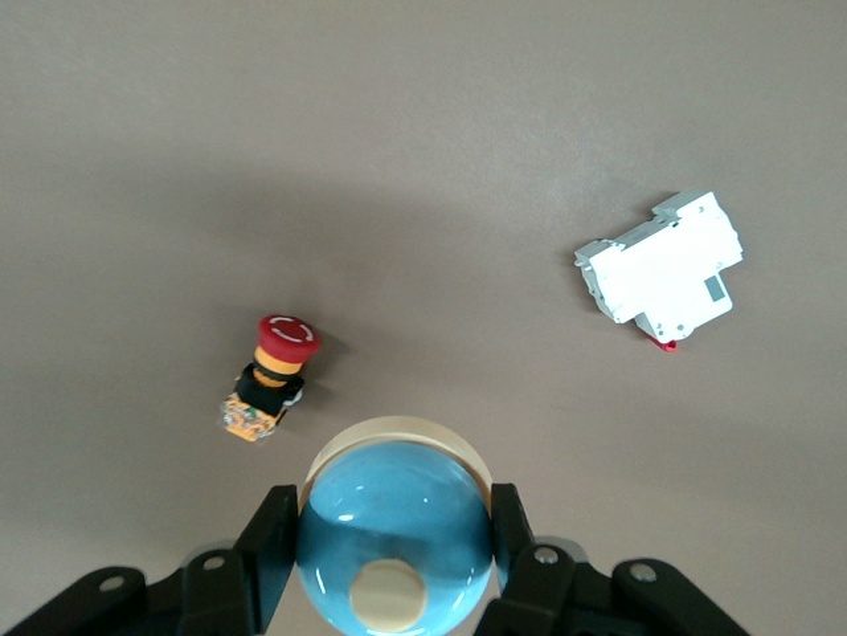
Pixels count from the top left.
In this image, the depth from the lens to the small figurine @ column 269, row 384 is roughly 31.6cm.
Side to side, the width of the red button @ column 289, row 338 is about 3.6cm.
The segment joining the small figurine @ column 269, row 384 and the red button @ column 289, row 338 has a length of 3.5cm.
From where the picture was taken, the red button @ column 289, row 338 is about 30.4cm away.
